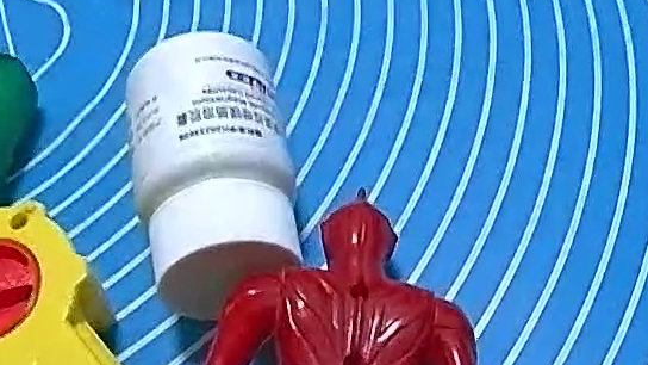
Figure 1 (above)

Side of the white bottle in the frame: left.
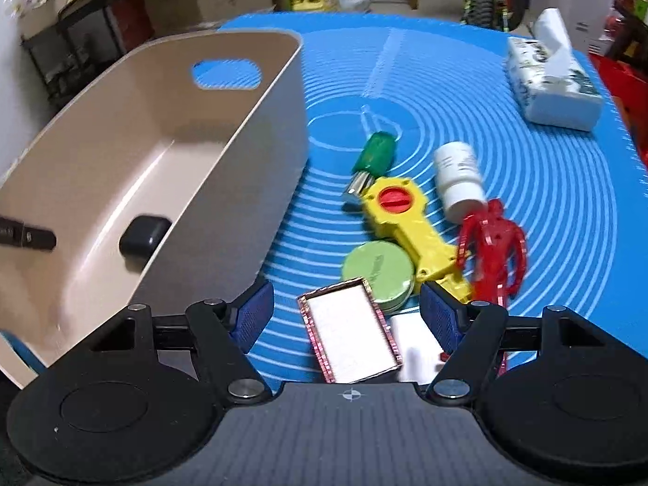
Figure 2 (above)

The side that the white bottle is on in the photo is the right.
